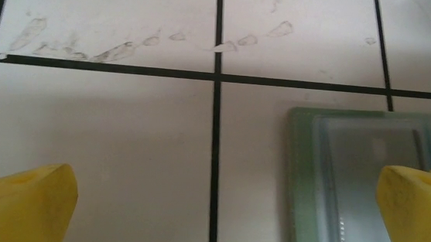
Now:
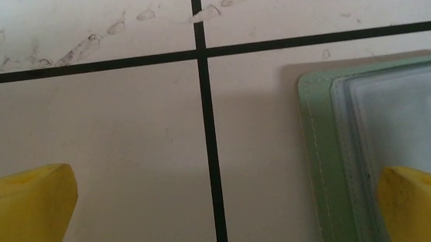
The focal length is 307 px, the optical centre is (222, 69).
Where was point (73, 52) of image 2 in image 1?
[108, 52]
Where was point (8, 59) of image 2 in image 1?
[45, 46]
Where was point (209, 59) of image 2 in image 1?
[223, 83]
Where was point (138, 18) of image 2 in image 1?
[170, 37]
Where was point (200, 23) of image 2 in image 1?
[220, 53]
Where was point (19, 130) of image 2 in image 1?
[43, 111]
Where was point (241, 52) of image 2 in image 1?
[247, 82]
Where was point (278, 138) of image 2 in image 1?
[267, 154]
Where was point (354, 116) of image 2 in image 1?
[323, 145]
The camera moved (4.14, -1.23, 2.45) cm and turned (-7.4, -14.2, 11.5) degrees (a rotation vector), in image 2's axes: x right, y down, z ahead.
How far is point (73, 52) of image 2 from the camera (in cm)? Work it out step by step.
Same point in image 1: (108, 52)
Lens distortion: small
Without the rotation = (108, 52) rotated by (7.4, 14.2, -11.5) degrees = (183, 29)
Disparity in x = 183 - 73 = 110 px
Pixels from centre = 183 - 222 = -39 px
Depth = (focal length · move right - pixels from centre · move ahead) / disparity = (307 · 4.14 - (-39) · 2.45) / 110 = (1270.98 - (-95.55)) / 110 = 1366.53 / 110 = 12.4 cm
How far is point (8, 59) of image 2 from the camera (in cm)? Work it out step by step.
Same point in image 1: (45, 46)
Lens distortion: small
Without the rotation = (45, 46) rotated by (7.4, 14.2, -11.5) degrees = (129, 36)
Disparity in x = 129 - 8 = 121 px
Pixels from centre = 129 - 222 = -93 px
Depth = (focal length · move right - pixels from centre · move ahead) / disparity = (307 · 4.14 - (-93) · 2.45) / 121 = (1270.98 - (-227.85)) / 121 = 1498.83 / 121 = 12.4 cm
